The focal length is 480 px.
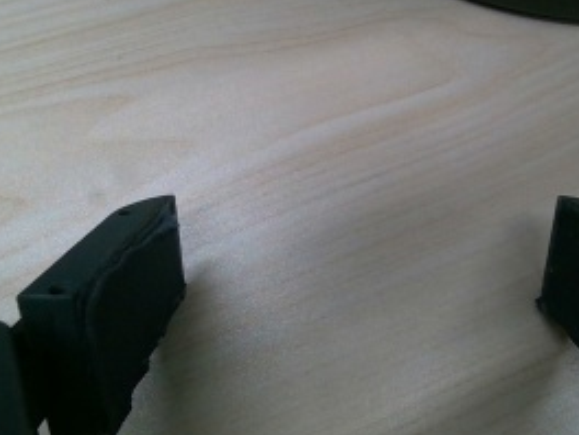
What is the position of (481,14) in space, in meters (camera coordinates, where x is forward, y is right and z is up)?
(0.140, 0.059, 0.062)

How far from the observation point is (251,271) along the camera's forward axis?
110 millimetres

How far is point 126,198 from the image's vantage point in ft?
0.396

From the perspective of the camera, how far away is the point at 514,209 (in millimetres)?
112

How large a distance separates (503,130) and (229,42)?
0.270 feet

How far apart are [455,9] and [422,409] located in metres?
0.115

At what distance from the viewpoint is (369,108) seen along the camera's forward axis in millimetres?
127

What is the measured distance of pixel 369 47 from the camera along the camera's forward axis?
5.39 inches

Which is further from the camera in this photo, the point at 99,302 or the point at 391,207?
the point at 391,207

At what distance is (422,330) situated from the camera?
0.332ft

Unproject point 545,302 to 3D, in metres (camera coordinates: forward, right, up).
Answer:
(0.099, 0.055, -0.018)

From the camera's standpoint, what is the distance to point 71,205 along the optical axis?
12.0 cm

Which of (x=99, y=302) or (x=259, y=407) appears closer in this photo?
(x=99, y=302)

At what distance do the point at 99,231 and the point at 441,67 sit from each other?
102 millimetres

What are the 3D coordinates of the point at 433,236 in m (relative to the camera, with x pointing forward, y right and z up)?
(0.110, 0.034, -0.004)

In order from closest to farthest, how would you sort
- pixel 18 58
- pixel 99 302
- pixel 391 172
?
1. pixel 99 302
2. pixel 391 172
3. pixel 18 58

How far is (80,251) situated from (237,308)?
4.2cm

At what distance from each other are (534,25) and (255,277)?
112mm

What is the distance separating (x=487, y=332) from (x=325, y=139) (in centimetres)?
6.1

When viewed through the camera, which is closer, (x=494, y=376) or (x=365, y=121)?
(x=494, y=376)

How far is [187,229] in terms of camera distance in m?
0.116

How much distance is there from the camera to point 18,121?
0.436 ft

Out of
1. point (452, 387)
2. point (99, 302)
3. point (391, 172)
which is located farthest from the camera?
point (391, 172)
